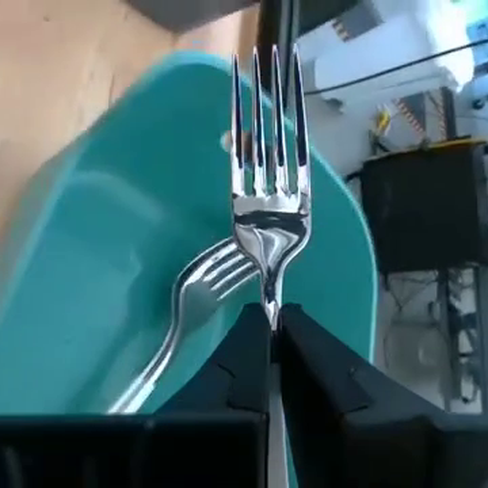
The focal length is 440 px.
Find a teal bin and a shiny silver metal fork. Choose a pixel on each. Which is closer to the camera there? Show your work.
Teal bin: at (122, 212), depth ≈ 18.5 cm
Shiny silver metal fork: at (270, 201), depth ≈ 11.0 cm
Compare the depths: 11.0 < 18.5
Closer to the camera: shiny silver metal fork
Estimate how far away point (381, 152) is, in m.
2.572
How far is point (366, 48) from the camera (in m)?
1.903
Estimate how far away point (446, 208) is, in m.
1.976
